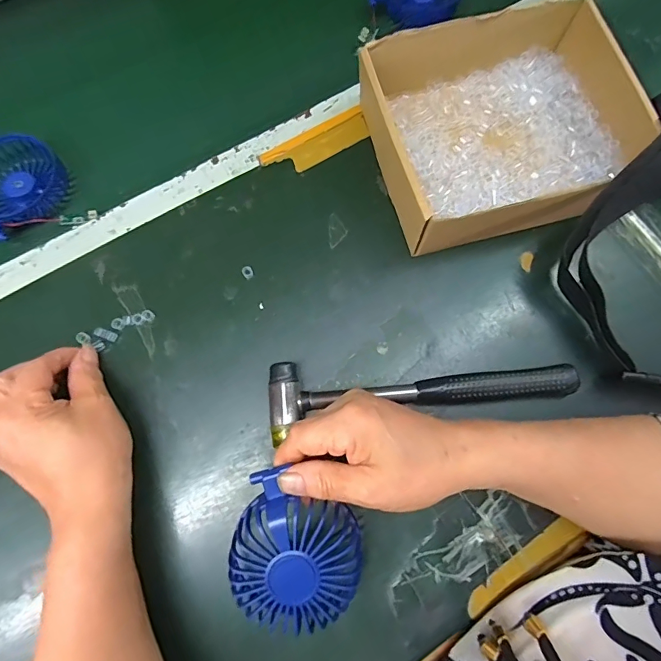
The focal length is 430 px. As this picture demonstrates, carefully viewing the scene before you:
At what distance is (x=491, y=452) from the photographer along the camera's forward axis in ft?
0.896

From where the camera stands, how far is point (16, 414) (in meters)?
0.279

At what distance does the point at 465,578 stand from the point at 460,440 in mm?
113

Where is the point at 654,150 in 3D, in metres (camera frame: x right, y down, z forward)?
(0.234, -0.131, 0.294)

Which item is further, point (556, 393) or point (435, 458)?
point (556, 393)

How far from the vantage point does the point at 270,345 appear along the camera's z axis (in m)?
0.356

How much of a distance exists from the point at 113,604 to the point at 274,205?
1.005 feet

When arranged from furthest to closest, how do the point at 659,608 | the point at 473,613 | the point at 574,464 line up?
the point at 473,613 → the point at 574,464 → the point at 659,608

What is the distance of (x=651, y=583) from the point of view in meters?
0.248

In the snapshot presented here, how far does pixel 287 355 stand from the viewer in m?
0.355

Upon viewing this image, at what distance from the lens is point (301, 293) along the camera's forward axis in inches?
14.38

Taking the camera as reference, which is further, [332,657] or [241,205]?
[241,205]

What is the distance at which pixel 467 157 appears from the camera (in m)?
0.379

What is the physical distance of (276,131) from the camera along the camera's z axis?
1.348ft

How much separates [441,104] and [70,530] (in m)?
0.448

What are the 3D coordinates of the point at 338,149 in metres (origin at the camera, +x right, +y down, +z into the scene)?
(0.008, -0.173, 0.394)

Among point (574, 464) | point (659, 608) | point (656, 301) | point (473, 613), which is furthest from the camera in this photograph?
point (656, 301)

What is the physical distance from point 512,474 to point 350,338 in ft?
0.500

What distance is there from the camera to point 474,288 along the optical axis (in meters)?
0.363

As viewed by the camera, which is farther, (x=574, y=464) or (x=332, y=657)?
(x=332, y=657)

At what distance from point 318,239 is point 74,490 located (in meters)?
0.253

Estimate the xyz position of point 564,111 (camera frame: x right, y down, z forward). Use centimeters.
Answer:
(21.5, -20.2, 37.3)

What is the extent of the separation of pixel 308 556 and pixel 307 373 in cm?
12.9
